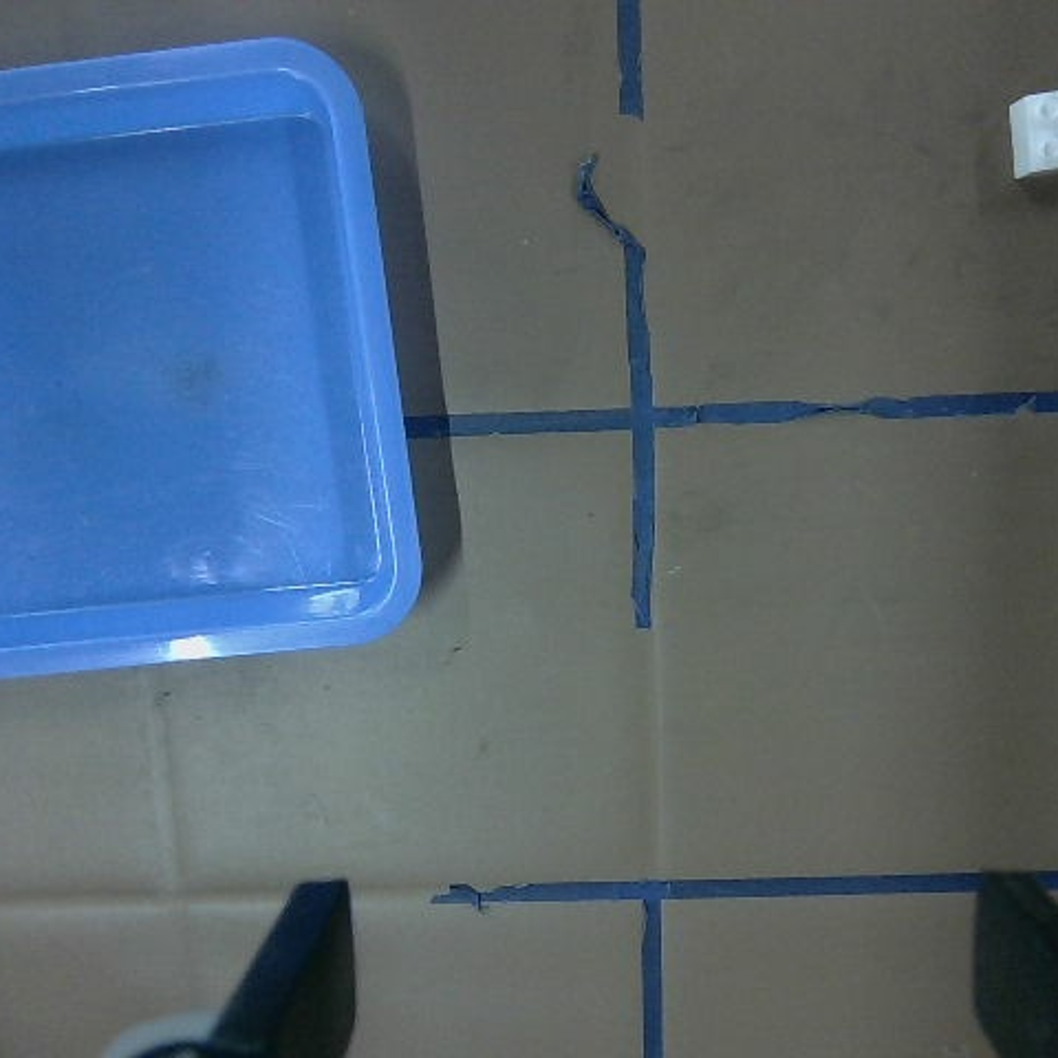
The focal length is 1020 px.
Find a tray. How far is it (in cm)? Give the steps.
Pixel: (139, 435)
Edges: (93, 60), (150, 661)
Size in pixels = sqrt((150 - 93)**2 + (661 - 60)**2) = 604 px
Real size ~ 26.4 cm
Distance from the camera = focal length * real size / size in pixels = 1020 * 26.4 / 604 = 44.6 cm
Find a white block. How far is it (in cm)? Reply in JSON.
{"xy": [1054, 126], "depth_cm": 43.1}
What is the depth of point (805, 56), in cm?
44.7
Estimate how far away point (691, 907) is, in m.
0.518
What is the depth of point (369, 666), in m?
0.501
